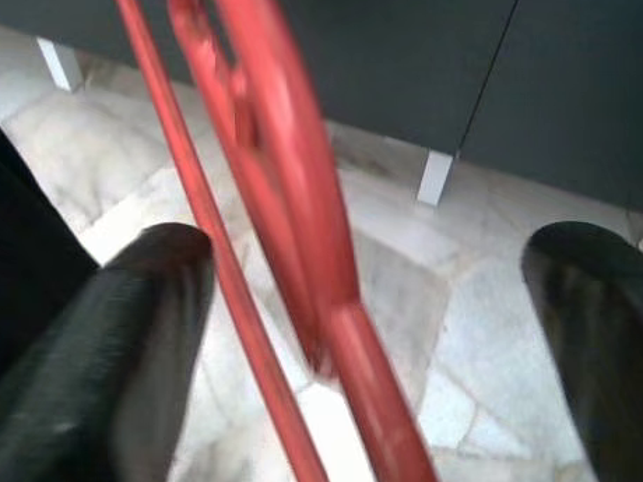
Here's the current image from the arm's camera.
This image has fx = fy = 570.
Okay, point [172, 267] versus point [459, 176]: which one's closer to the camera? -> Point [172, 267].
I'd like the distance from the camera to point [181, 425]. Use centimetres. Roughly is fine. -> 9 cm.
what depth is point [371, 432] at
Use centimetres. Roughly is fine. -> 8 cm.
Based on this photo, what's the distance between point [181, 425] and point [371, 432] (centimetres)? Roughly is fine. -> 3 cm.
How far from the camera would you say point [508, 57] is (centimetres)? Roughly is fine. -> 62 cm.
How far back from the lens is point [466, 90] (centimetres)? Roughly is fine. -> 68 cm.
